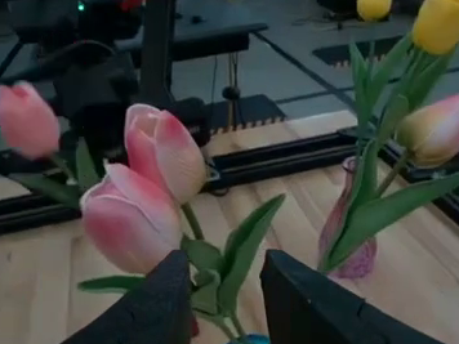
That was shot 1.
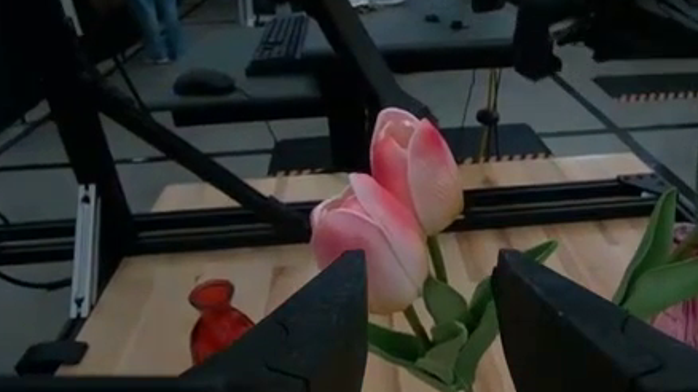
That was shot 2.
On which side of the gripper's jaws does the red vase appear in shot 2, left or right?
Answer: left
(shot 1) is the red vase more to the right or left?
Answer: right
